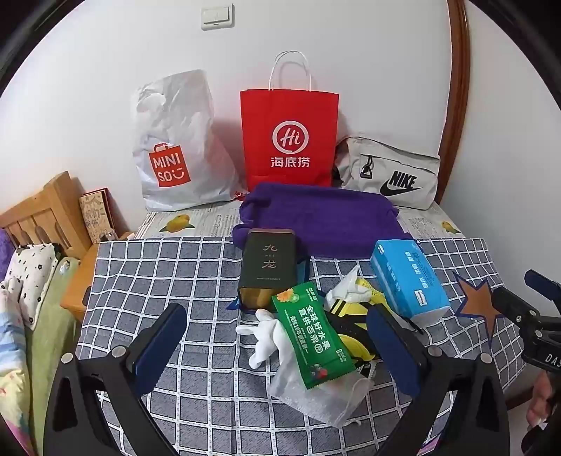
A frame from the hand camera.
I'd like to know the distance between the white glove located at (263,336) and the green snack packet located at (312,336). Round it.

6cm

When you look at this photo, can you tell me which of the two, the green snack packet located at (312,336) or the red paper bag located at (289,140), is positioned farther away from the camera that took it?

The red paper bag

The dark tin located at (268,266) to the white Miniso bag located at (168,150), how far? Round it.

32cm

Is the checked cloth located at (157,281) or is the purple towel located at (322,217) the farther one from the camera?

The purple towel

